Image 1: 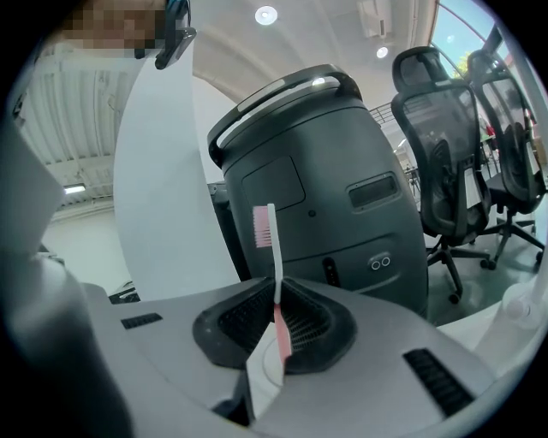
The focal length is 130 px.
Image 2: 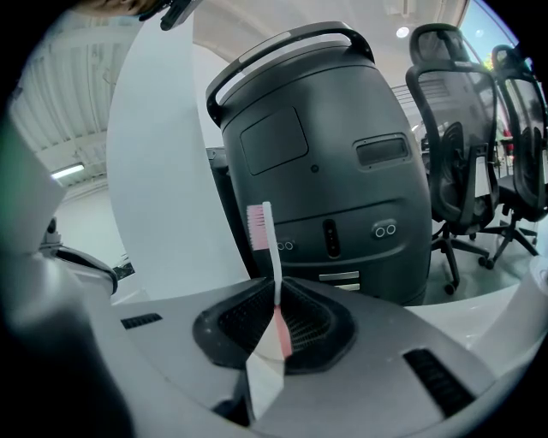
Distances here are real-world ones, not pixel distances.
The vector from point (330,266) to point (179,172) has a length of 422 mm.
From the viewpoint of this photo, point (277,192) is 303 mm away.
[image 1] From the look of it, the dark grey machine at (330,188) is 270 mm from the camera.
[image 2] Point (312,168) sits 255 mm from the camera.
